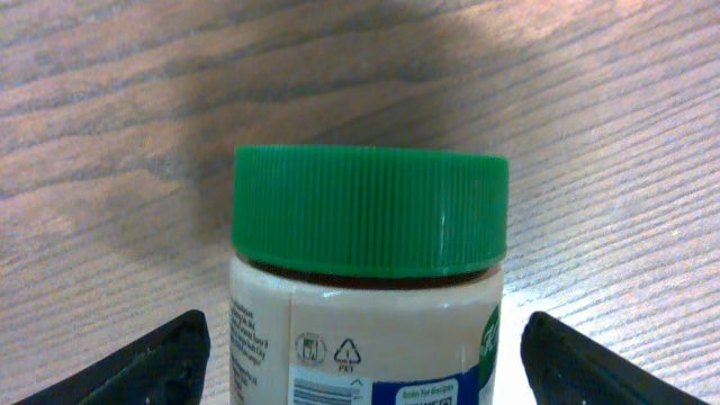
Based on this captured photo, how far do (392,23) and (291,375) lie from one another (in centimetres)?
10.8

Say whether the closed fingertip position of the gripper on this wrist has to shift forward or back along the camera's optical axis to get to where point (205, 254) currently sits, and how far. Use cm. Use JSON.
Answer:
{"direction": "forward", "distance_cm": 3.4}

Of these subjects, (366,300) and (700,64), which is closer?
(366,300)

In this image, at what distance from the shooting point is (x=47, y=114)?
124 mm

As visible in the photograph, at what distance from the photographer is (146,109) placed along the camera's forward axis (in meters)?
0.124

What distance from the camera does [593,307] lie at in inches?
5.15

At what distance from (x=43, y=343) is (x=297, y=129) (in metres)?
0.123

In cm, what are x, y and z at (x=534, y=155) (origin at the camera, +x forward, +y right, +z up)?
(12.5, 5.9, 1.6)

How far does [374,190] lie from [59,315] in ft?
0.458

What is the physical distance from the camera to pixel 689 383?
0.439ft

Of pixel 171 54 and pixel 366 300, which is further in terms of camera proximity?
pixel 171 54

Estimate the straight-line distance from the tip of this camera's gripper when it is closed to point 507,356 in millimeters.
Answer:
70

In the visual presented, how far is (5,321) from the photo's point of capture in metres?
0.133

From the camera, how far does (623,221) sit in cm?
12.7

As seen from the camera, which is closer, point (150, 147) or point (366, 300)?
point (366, 300)

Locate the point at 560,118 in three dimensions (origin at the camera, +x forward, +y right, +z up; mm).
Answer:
(123, 67, 29)

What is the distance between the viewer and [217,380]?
135 millimetres

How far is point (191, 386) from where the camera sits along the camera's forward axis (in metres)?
0.093

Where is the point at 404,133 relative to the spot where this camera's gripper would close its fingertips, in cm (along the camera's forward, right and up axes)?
(2.9, 1.5, 5.7)

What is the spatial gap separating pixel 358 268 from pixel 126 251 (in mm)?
107

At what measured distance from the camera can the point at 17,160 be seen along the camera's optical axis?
126mm

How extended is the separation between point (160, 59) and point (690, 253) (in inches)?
7.71

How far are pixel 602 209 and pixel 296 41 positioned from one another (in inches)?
4.72

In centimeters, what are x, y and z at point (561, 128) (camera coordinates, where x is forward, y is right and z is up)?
(12.3, 6.7, 2.5)

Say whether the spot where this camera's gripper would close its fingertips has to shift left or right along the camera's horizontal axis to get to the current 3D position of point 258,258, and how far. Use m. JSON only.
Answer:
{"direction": "left", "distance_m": 0.020}
